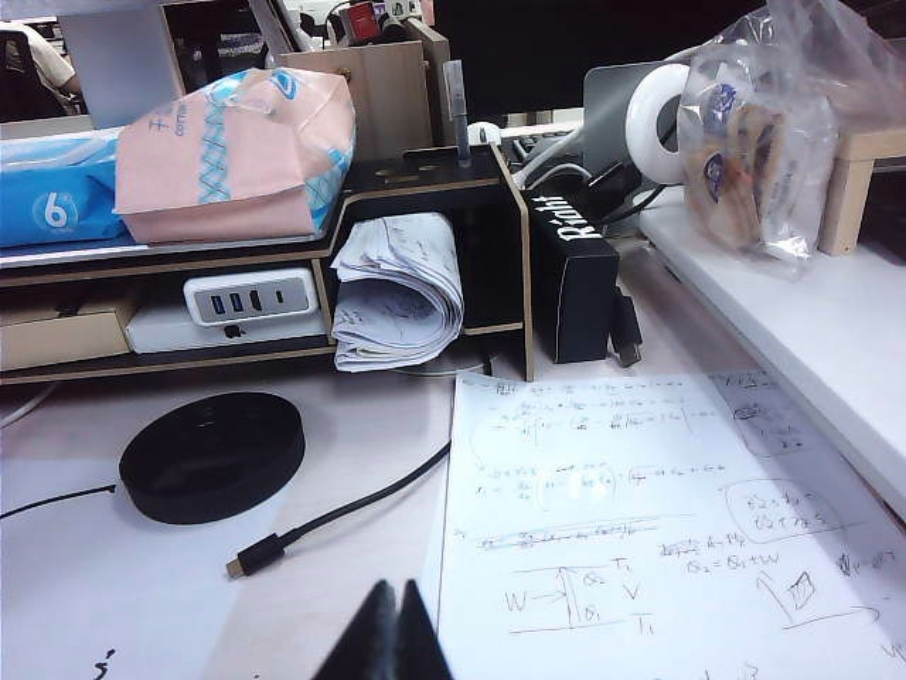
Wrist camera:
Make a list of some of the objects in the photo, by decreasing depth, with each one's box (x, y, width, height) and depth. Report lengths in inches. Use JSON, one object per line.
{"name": "black desk organizer shelf", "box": [0, 146, 534, 238], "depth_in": 20.9}
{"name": "white tape roll", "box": [626, 64, 63, 120], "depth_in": 19.5}
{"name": "pen", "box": [443, 60, 28, 107], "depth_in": 19.3}
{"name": "black USB cable", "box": [610, 286, 33, 81], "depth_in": 17.1}
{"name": "black box", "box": [524, 191, 95, 172], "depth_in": 16.3}
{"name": "clear plastic bread bag", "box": [677, 0, 229, 265], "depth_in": 16.0}
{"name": "white paper with handwriting", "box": [331, 212, 133, 159], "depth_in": 15.9}
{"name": "white power strip", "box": [183, 268, 136, 58], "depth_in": 15.6}
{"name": "black round disc", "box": [119, 392, 185, 132], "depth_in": 15.3}
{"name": "blue wipes package", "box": [0, 130, 125, 118], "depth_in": 14.6}
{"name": "pink tissue package", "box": [115, 68, 240, 174], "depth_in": 14.2}
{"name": "white paper with handwriting", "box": [439, 373, 467, 307], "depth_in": 12.1}
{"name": "black USB cable", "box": [226, 442, 224, 136], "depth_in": 12.0}

